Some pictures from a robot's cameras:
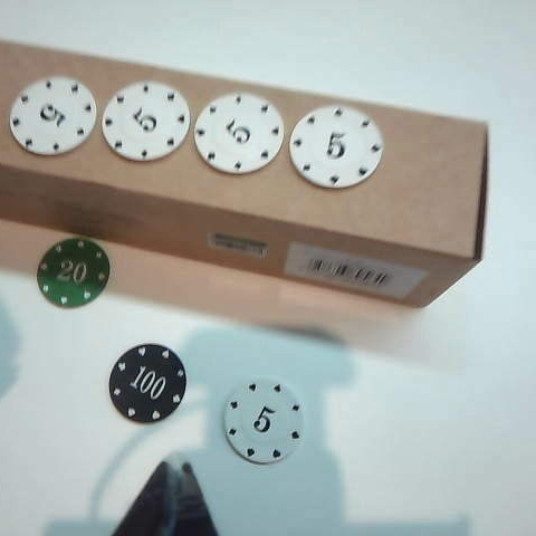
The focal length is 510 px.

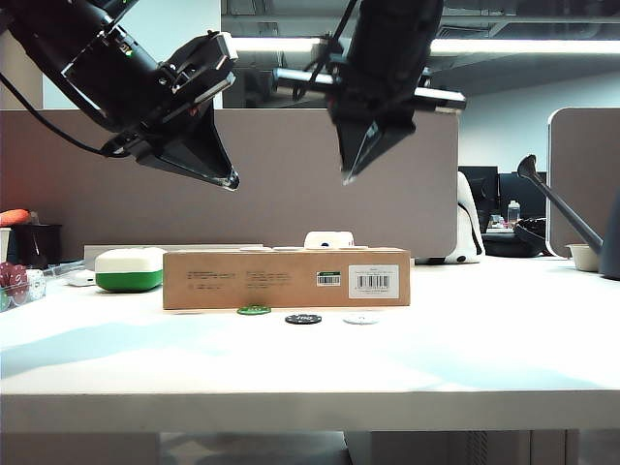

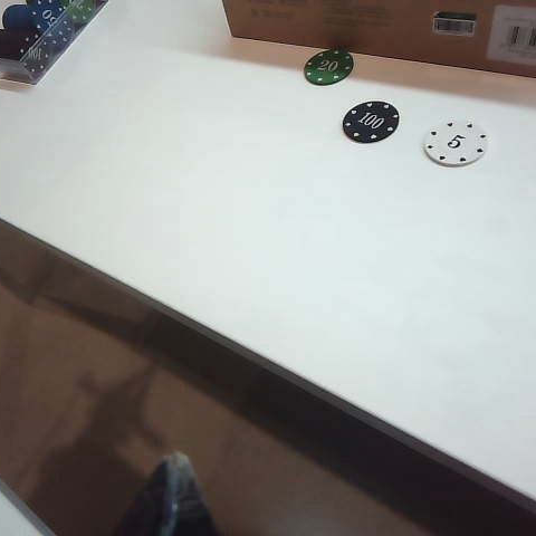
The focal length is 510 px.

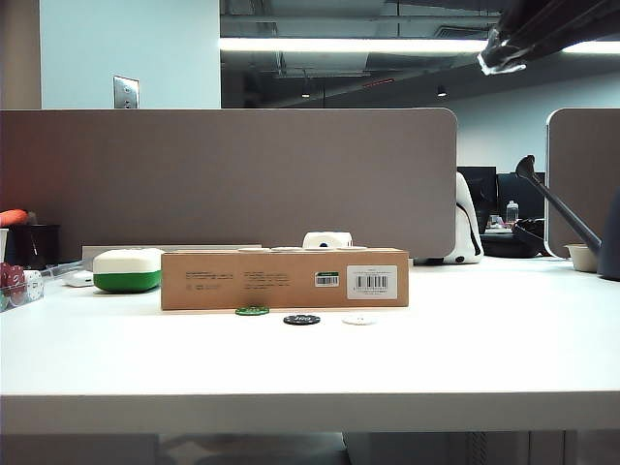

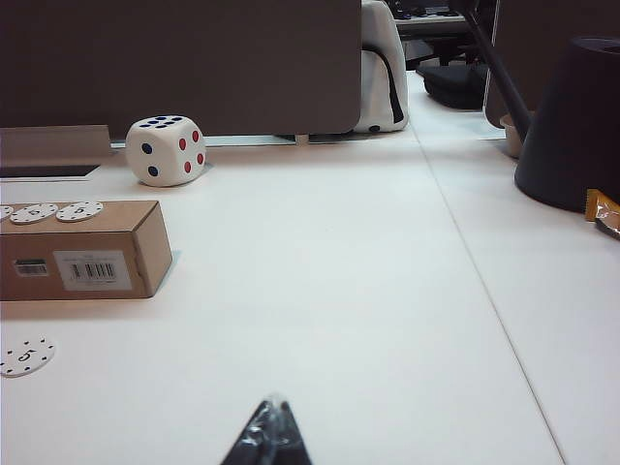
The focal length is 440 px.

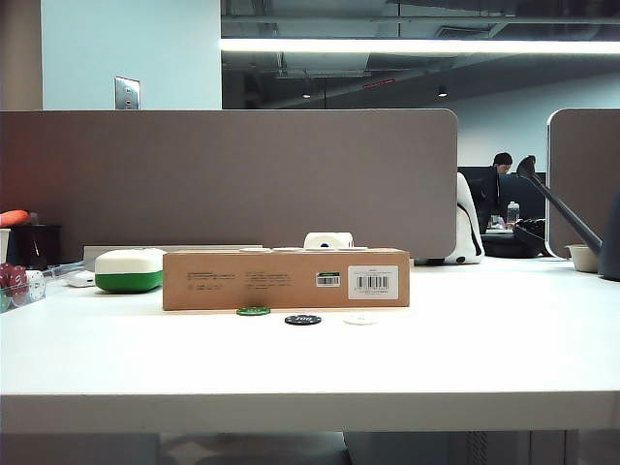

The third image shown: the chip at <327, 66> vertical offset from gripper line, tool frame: 0.5 centimetres up
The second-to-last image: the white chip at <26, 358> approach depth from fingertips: 16.4 centimetres
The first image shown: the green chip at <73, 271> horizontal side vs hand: left
